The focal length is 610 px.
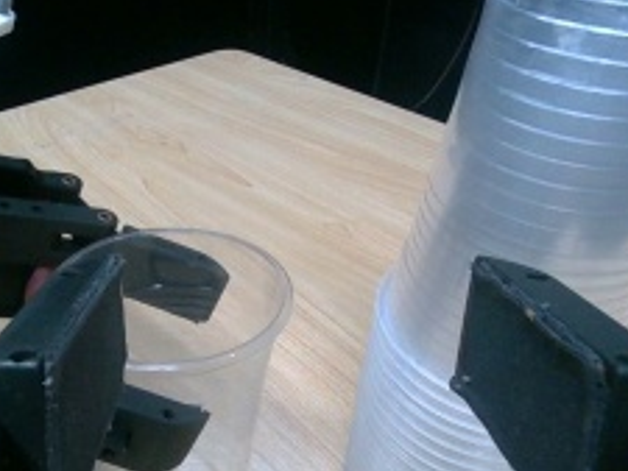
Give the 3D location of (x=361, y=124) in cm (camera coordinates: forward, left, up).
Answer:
(52.3, -3.7, 9.2)

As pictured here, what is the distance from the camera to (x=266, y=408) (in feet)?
0.858

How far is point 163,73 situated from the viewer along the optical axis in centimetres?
58.8

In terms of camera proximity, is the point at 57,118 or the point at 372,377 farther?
the point at 57,118

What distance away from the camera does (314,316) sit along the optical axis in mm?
315

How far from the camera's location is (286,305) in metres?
0.174

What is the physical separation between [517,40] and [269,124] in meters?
0.388

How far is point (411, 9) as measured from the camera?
1.588 meters

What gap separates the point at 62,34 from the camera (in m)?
1.094

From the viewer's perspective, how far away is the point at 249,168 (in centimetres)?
44.2

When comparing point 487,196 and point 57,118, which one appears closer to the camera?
point 487,196

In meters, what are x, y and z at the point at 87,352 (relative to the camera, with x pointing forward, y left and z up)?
(0.081, 0.032, -0.017)

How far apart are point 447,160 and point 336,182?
283mm

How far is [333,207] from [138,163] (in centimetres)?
14.8

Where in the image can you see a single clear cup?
(202, 358)

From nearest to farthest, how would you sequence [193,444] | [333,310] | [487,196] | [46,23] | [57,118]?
[487,196], [193,444], [333,310], [57,118], [46,23]

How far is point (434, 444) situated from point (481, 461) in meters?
0.013

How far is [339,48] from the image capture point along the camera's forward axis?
1.723 metres
